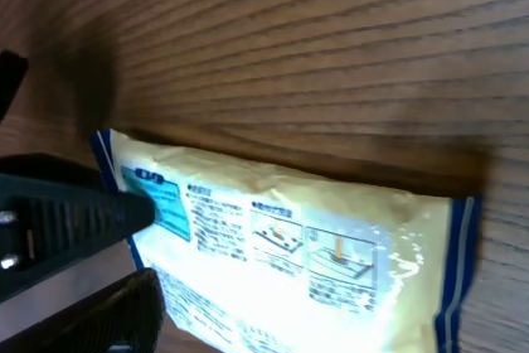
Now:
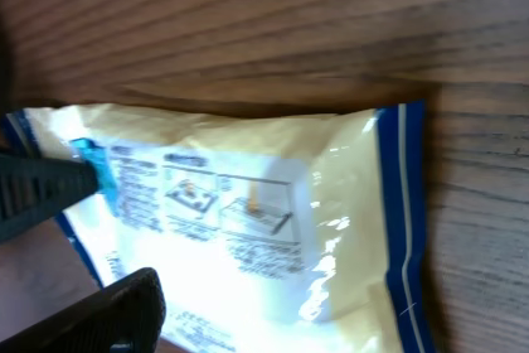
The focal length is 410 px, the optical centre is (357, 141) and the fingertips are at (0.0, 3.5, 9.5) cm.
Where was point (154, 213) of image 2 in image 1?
[238, 244]
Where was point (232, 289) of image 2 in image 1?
[306, 314]
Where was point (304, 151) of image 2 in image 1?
[388, 221]
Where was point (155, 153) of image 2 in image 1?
[240, 198]
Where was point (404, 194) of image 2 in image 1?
[460, 261]
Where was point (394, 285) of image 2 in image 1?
[439, 325]
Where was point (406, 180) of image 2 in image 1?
[463, 251]
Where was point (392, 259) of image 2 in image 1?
[442, 306]
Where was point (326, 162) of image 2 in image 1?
[406, 232]
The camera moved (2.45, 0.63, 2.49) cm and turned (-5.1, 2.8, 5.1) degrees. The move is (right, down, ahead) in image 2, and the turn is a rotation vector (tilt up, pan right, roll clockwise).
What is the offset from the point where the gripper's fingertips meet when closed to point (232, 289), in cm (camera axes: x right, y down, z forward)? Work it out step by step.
In image 1: (306, 314)
Lens distortion: small
With the camera's turn undone = (306, 314) rotated by (5.1, -2.8, -5.1) degrees = (301, 278)
Shift in x = 301 - 232 = 69 px
Pixels from centre = 301 - 357 = -56 px
Depth = (focal length · move right - pixels from centre · move ahead) / shift = (410 · 2.45 - (-56) · 2.49) / 69 = (1004.5 - (-139.44)) / 69 = 1143.94 / 69 = 16.6 cm
Right of the camera = (x - centre x) · depth / focal length = (232 - 357) · 16.6 / 410 = -5.1 cm
Down from the camera = (y - centre y) · depth / focal length = (289 - 141) · 16.6 / 410 = 6.0 cm
Offset = (right, down, depth) - fingertips = (-5.1, 6.0, 16.6) - (0.0, 3.5, 9.5) = (-5.1, 2.5, 7.1) cm
Would closing now pinch that exact spot? no
